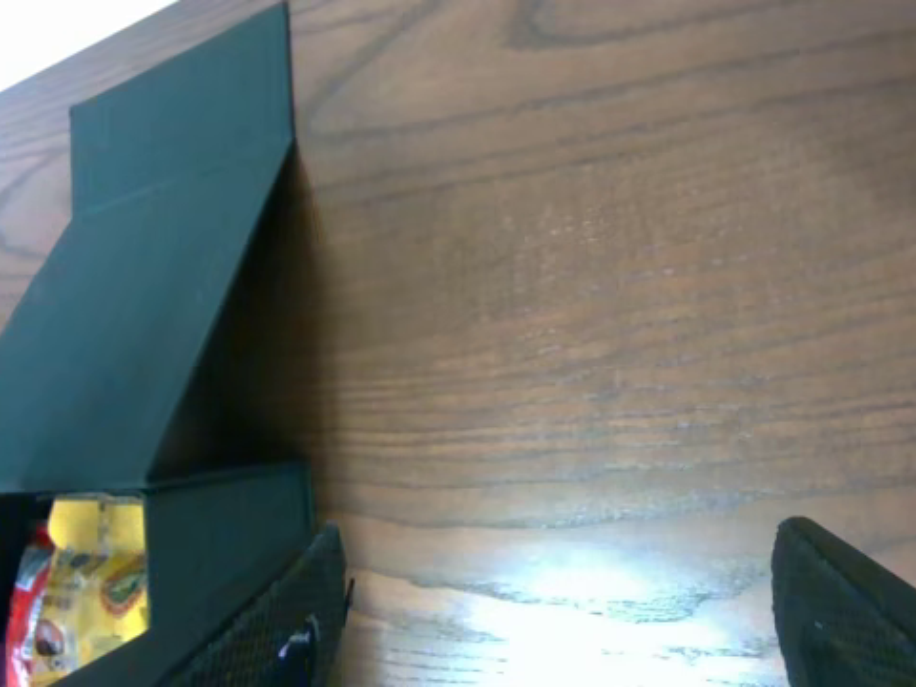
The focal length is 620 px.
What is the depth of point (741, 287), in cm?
21.9
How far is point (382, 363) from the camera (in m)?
0.288
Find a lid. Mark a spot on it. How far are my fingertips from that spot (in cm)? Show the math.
Where the fingertips would meet: at (548, 567), depth ≈ 9.5 cm
Lid: at (56, 422), depth ≈ 27.9 cm
Ahead = object depth − fingertip depth = 27.9 − 9.5 = 18.4 cm
Right of the fingertips ≈ -22.4 cm
Down from the fingertips ≈ 0.3 cm
Total distance = √(ahead² + right² + down²) = √(18.4² + (-22.4)² + 0.3²) = 29.0 cm
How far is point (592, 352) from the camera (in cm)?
24.3
